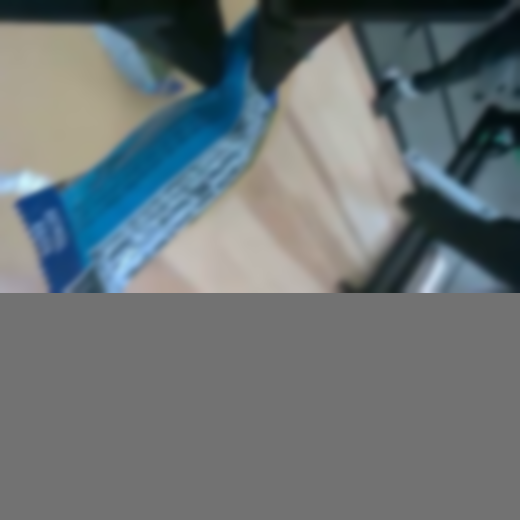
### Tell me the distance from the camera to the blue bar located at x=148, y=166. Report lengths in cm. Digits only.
8.9

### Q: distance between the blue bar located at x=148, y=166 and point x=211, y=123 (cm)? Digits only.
2.2

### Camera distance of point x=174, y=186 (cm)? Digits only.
8.7

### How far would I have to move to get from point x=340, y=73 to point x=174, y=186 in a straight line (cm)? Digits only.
31.7

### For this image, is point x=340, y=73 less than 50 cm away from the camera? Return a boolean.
true

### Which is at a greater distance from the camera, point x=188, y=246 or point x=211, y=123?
point x=188, y=246

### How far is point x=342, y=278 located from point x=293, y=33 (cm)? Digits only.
42.8

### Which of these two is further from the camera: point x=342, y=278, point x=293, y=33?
point x=342, y=278

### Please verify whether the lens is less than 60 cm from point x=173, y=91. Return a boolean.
true

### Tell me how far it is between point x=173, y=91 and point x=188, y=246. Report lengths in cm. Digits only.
14.6

